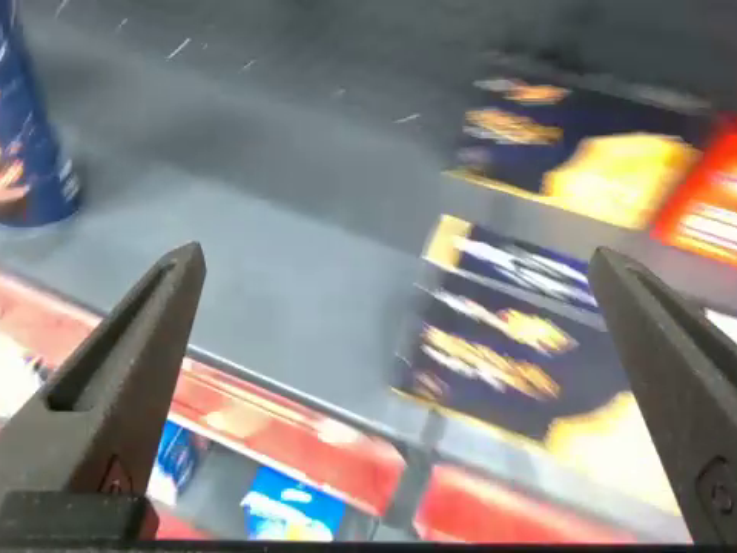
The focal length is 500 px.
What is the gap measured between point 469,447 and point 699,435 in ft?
0.660

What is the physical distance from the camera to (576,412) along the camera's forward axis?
249mm

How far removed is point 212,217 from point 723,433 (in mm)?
334

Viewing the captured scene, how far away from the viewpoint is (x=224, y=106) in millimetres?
440

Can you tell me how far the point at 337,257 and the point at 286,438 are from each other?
0.412 feet

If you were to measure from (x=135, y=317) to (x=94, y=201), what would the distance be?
1.015 ft

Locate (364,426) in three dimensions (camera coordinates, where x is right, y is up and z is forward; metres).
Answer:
(-0.002, -0.082, 0.274)

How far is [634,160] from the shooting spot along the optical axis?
0.367 meters

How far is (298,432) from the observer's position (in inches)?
11.06

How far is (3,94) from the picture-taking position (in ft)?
0.932

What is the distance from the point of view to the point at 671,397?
89 mm

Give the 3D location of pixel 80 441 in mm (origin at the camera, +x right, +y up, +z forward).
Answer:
(-40, -23, 69)

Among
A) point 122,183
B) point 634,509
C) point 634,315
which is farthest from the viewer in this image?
point 122,183

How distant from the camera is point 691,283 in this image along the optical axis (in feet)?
1.218

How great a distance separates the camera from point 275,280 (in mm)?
329

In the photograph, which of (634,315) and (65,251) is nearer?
(634,315)

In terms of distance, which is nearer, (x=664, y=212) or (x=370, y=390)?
(x=370, y=390)

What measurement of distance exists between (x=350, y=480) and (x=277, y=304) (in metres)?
0.113

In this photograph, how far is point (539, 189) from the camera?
0.409 meters

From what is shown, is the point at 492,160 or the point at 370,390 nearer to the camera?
the point at 370,390

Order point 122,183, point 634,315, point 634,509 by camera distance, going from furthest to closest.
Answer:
point 122,183 > point 634,509 > point 634,315

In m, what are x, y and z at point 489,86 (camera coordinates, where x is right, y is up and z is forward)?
(0.090, 0.142, 0.375)

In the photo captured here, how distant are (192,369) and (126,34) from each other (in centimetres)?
38.3
